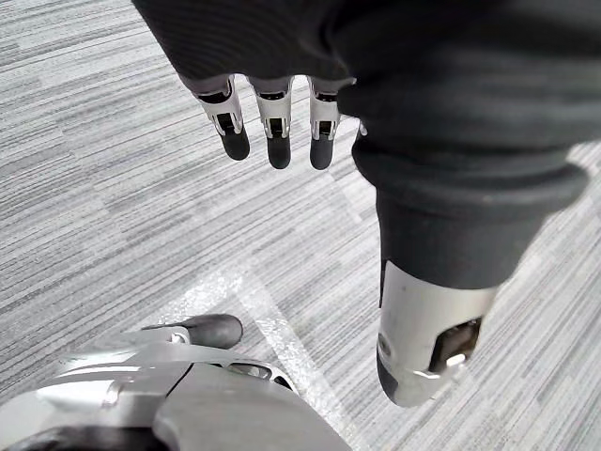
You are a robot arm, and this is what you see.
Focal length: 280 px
1. How far from the camera would you say the surface at x=132, y=68 is (centimetres)?
Maybe 61.7 cm.
2. What is the distance between the camera and the surface at x=324, y=218 (centimetres)?
64.1 cm from the camera.
3. Farther one, the surface at x=346, y=242 or the surface at x=191, y=37?
I'd go with the surface at x=346, y=242.
4. What's the camera-distance offset of the surface at x=567, y=326 beyond the surface at x=229, y=279 (centimetres)?
Depth difference is 18.7 cm.
5. The surface at x=132, y=68 from the surface at x=191, y=37, distance (centimetres)?
About 71.7 cm.
6. How far is the surface at x=338, y=356 from me, looking through this camera (centimetres)?
It's about 58.1 cm away.
7. How far is the surface at x=338, y=356 to the surface at x=567, y=326 (centimetres)?
About 64.8 cm, straight-line.
